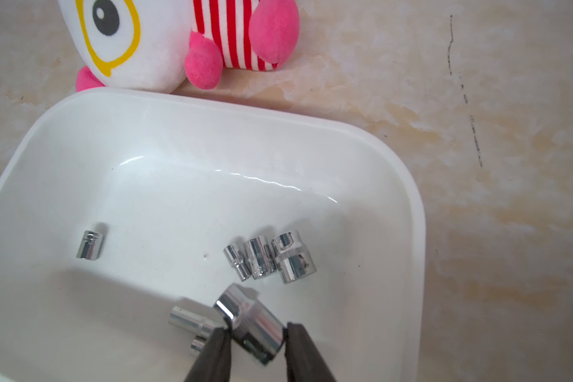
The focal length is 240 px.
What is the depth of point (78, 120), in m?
0.18
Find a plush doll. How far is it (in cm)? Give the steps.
Pixel: (143, 41)
Opposite edges: (75, 45), (295, 45)
Span in pixels = 295 - 75 = 220 px
Actual span: about 17.8 cm
Depth = focal length * actual span / span in pixels = 240 * 17.8 / 220 = 19.4 cm
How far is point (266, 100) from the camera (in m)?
0.23
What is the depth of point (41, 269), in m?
0.18
